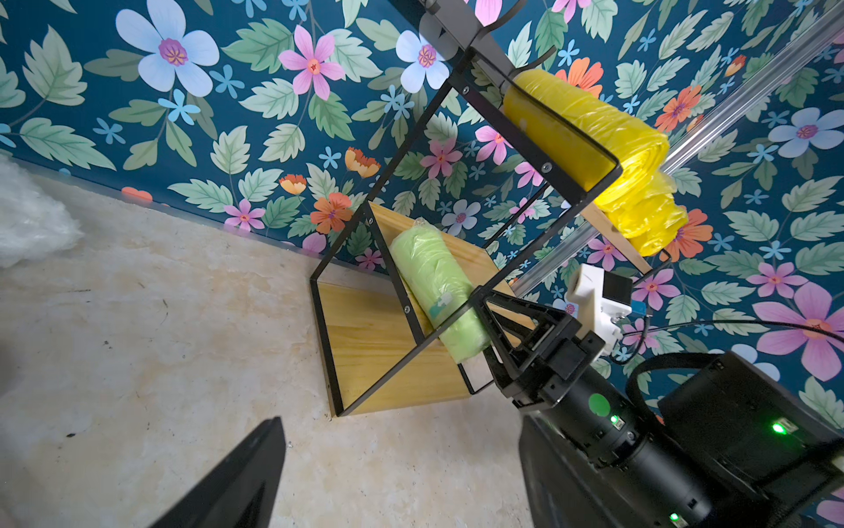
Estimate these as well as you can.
[request] If the photo is flipped horizontally, on which side of the light green roll @ 435,277 would the yellow roll @ 625,136 appear: left or right? Answer in JSON.
[reply] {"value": "left"}
[request] For a person standing opposite the camera and facing it, which side of the yellow roll @ 625,136 is the light green roll @ 435,277 on from their point of view, right or left? Answer in JSON.
[reply] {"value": "right"}
[request] Compared with the yellow roll @ 625,136, does the light green roll @ 435,277 have more room between it and the photo's top edge? Answer in JSON.
[reply] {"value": "yes"}
[request] If a gradient fades the image to black at its bottom edge, which of the light green roll @ 435,277 or the yellow roll @ 625,136 would be dimmed more? Answer in JSON.
[reply] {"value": "the light green roll"}
